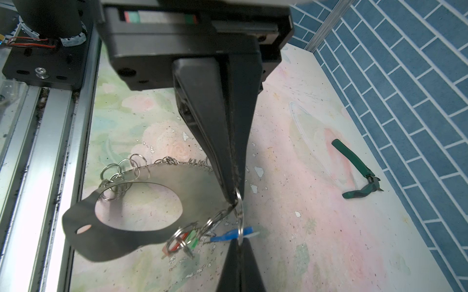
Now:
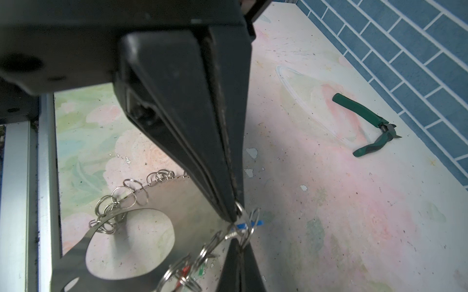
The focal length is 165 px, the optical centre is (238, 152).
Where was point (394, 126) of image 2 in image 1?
[378, 180]
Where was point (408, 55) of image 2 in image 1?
[397, 123]
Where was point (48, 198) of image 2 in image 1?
[75, 166]
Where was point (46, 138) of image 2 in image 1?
[83, 110]
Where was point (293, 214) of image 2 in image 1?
[285, 235]
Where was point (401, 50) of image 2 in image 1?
[393, 117]
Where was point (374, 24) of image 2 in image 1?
[374, 91]
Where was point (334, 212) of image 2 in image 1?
[320, 243]
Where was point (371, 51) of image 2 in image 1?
[369, 111]
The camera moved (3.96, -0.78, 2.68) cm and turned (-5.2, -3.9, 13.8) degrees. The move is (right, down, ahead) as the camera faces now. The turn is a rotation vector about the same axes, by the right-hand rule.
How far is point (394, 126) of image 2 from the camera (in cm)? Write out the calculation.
Match in image 1: (378, 180)
Lens distortion: small
With the camera's turn undone = (378, 180) rotated by (5.2, 3.9, -13.8) degrees = (399, 129)
Disparity in x = 399 - 394 = 5 px, too small to triangulate
Depth ~ 39.8 cm
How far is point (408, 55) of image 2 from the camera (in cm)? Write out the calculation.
Match in image 1: (397, 123)
Lens distortion: small, but non-square pixels can throw off triangulation
Depth ~ 43.0 cm
